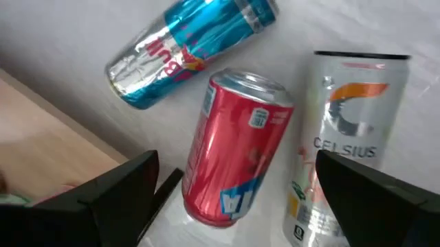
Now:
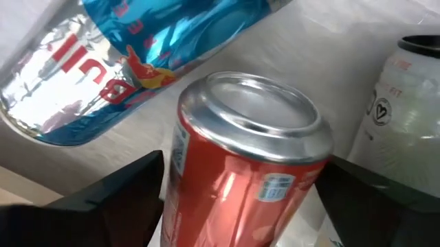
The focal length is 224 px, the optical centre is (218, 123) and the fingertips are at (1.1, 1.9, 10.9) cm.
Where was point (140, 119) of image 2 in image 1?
[176, 105]
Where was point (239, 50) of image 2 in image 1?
[244, 57]
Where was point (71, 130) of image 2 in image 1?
[142, 93]
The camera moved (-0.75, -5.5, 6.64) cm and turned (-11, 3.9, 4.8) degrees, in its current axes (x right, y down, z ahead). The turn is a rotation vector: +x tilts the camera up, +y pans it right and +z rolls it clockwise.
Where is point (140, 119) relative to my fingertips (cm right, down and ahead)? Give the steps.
In image 1: (176, 105)
Lens distortion: small
Corrected for the turn = (176, 105) rotated by (11, -3.9, -4.8) degrees = (155, 64)
Disparity in y = 64 - 119 = -55 px
Pixels from centre = 64 - 123 = -59 px
Depth = (focal length * move down - pixels from centre * move ahead) / disparity = (224 * (-5.5) - (-59) * 6.64) / (-55) = (-1232 - (-391.76)) / (-55) = -840.24 / (-55) = 15.3 cm
Right of the camera = (x - centre x) * depth / focal length = (140 - 218) * 15.3 / 224 = -5.3 cm
Down from the camera = (y - centre y) * depth / focal length = (119 - 123) * 15.3 / 224 = -0.3 cm
From the fingertips = (right, down, depth) - fingertips = (-5.3, -0.3, 15.3) - (1.1, 1.9, 10.9) = (-6.4, -2.2, 4.4) cm
If I closed now, would that point be between the fingertips? no
